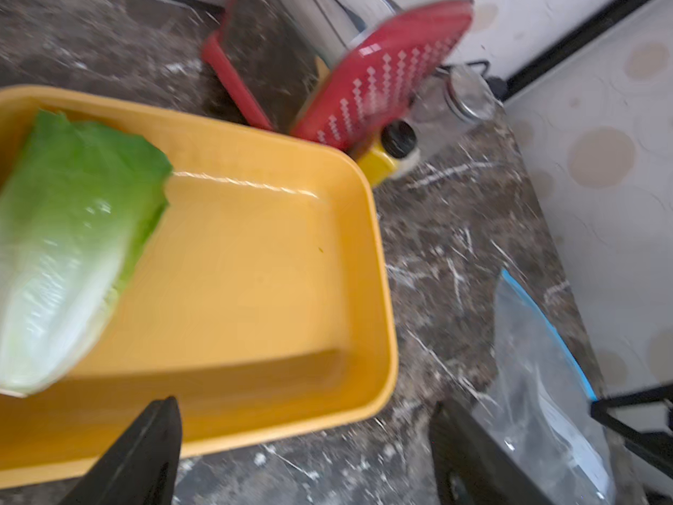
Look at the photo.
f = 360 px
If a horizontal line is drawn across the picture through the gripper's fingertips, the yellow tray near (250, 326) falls above it.
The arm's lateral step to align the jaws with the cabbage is 16 cm left.
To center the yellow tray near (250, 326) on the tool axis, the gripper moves 5 cm left and 16 cm down.
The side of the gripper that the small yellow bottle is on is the right.
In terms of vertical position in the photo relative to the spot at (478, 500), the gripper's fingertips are further up.
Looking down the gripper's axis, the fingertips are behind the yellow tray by 21 cm.
